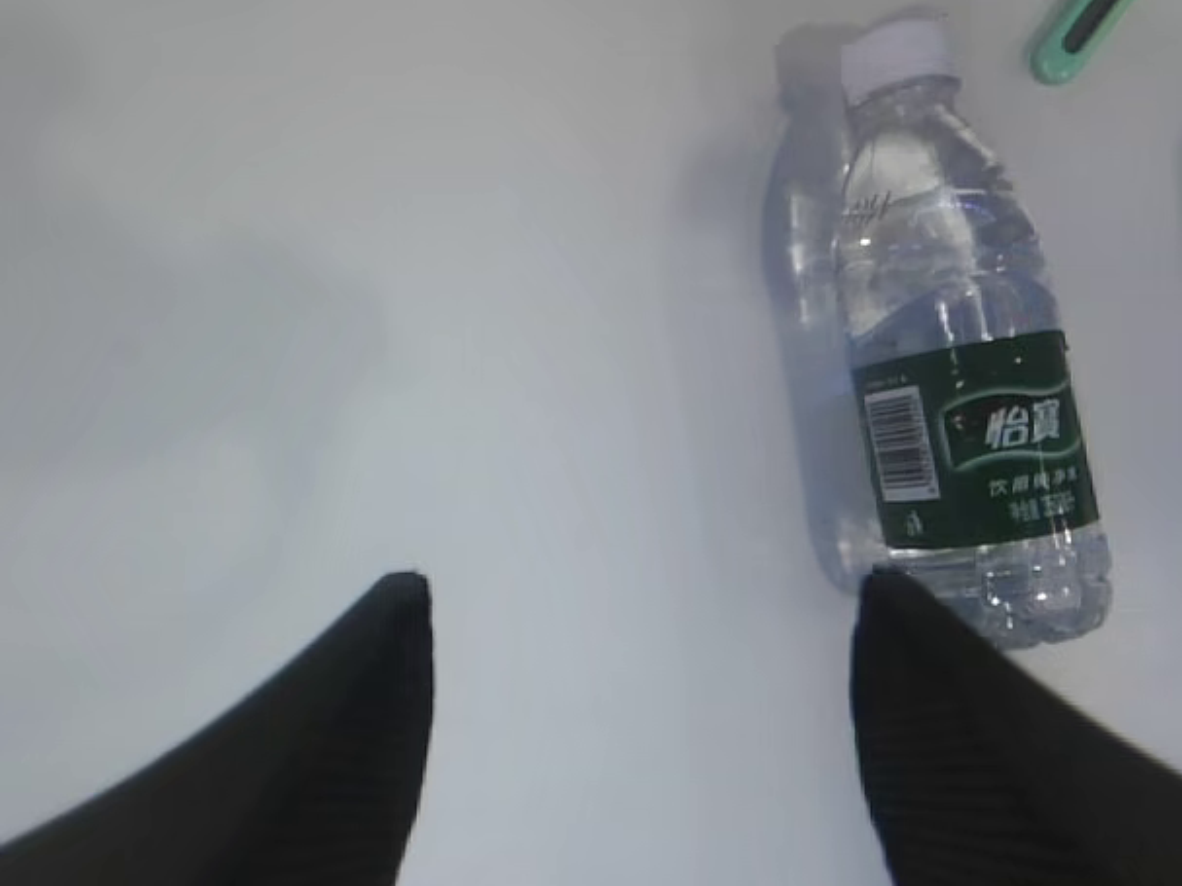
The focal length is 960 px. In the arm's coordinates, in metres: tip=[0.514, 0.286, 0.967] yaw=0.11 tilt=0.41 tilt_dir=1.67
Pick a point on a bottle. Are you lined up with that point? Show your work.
Bottle: pixel (976, 448)
Going straight down, the gripper lands at: (631, 509)
Gap right in the image ≈ 0.091 m
Gap up in the image ≈ 0.022 m
Image right, in the arm's axes = (cos(yaw), sin(yaw)) = (cos(0.11), sin(0.11)) = (0.994, 0.110)
Image up, in the arm's axes = (-sin(yaw), cos(yaw)) = (-0.110, 0.994)
Move = gap right · image right + gap up · image up = 0.091 · (0.994, 0.110) + 0.022 · (-0.110, 0.994) = (0.088, 0.032) m
Goal = tip + move = (0.514, 0.286) + (0.088, 0.032) = (0.602, 0.318) m
Length of the move = √(0.088² + 0.032²) = 0.094 m
Lined up (within 0.02 m)? 0.094 ≥ 0.02, so no
